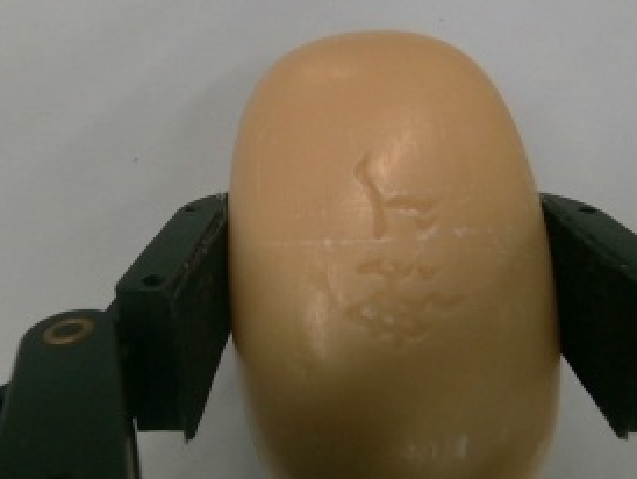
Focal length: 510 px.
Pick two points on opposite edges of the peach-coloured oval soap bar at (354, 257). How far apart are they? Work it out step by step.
True span ≈ 5.3 cm
Endpoints: (230, 261), (546, 252)
Apparent span = √((546 - 230)² + (261 - 252)²) = 316 px
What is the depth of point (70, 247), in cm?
12.8
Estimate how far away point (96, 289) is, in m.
0.125
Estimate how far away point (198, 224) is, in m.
0.085
